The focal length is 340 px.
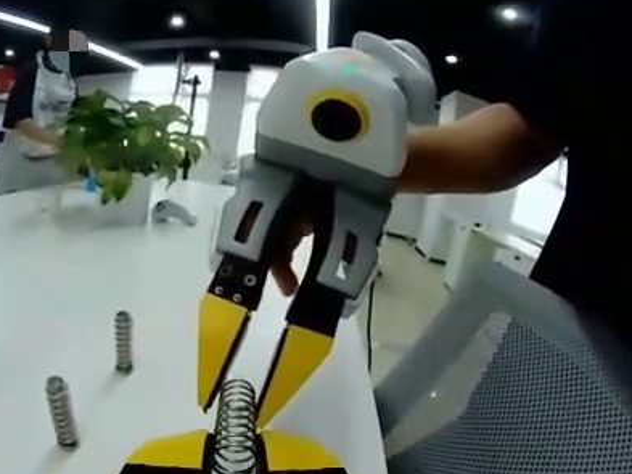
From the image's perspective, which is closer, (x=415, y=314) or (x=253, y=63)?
(x=415, y=314)

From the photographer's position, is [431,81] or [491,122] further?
[491,122]

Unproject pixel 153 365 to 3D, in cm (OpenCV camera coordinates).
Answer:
(-14.4, 11.6, 26.5)

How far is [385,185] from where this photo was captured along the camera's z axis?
0.593 feet

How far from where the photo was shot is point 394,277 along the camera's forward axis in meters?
3.70

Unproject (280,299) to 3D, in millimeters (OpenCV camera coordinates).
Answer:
(-50, 90, 480)

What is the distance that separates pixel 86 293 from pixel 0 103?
497.3 centimetres

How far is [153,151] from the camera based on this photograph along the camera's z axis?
0.69m

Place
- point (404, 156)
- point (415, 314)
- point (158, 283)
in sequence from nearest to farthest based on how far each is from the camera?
point (404, 156) < point (158, 283) < point (415, 314)

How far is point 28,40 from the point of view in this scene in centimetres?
305.4

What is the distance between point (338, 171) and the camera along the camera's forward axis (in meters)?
0.18

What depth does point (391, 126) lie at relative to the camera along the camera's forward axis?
0.490 feet

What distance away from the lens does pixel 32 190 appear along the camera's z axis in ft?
3.24

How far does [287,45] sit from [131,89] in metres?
2.58

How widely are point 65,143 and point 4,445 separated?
0.72 meters

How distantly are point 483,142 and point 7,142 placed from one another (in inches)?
63.04

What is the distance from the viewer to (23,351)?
21.5 cm

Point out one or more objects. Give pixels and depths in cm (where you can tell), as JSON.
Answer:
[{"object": "grey mesh chair", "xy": [537, 423]}, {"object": "potted green plant", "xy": [124, 142], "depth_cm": 65.1}]
